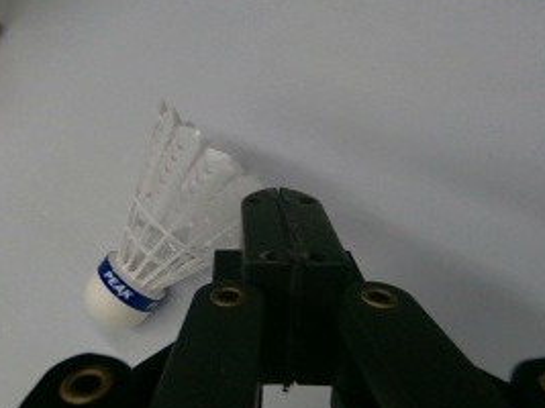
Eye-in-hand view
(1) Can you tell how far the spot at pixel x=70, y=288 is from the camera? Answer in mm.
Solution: approximately 183 mm
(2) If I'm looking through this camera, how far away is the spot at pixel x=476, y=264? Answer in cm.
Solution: approximately 15.1 cm
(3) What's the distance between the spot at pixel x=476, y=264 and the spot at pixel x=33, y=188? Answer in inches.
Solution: approximately 8.1 in
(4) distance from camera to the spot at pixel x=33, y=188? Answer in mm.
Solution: approximately 220 mm
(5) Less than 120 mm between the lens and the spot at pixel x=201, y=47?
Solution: nope
